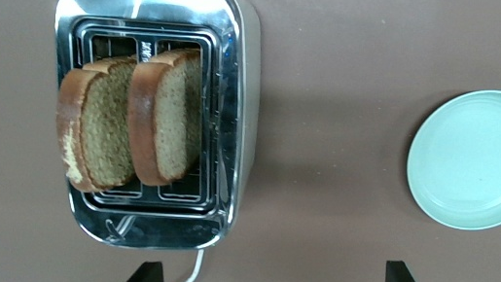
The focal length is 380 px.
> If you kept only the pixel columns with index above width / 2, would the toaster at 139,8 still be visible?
no
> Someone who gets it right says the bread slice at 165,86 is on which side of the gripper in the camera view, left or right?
left
